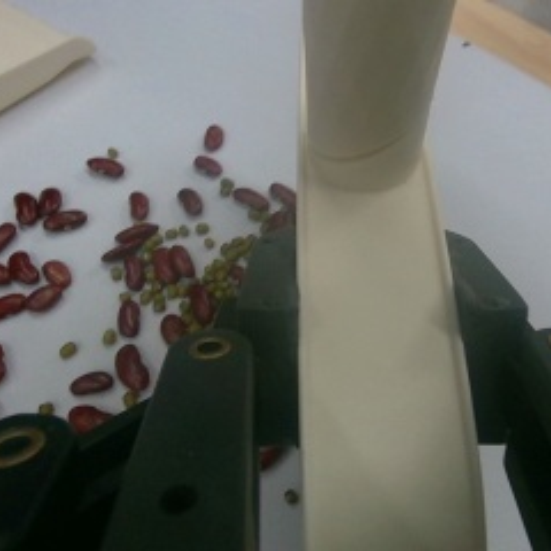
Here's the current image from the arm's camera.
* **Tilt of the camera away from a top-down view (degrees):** 33
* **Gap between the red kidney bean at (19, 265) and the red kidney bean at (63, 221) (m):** 0.013
